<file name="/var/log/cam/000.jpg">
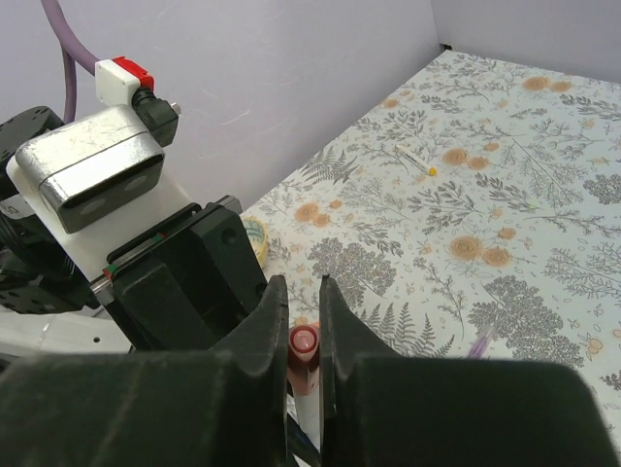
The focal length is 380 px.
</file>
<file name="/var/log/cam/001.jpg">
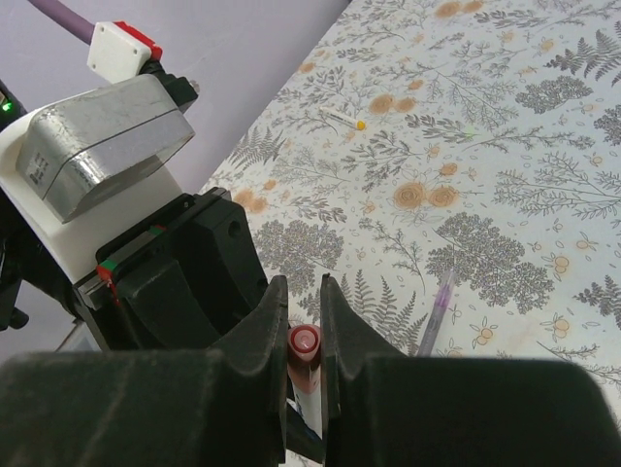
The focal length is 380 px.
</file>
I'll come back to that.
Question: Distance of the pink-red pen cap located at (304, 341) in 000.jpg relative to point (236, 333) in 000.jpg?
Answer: Around 1.3 inches.

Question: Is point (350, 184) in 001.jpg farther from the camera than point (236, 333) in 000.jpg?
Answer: Yes.

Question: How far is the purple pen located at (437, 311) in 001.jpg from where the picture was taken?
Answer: Around 14.8 inches.

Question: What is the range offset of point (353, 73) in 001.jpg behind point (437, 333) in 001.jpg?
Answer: Around 10.8 inches.

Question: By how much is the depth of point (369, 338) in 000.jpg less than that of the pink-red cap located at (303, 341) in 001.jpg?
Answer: 1.3 inches.

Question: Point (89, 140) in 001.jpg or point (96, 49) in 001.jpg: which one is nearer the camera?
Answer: Point (89, 140) in 001.jpg.

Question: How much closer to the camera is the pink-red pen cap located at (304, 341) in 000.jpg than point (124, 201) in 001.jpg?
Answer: 1.0 inches.

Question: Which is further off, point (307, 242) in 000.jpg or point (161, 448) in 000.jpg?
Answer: Point (307, 242) in 000.jpg.

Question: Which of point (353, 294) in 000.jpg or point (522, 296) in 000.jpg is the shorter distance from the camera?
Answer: Point (522, 296) in 000.jpg.

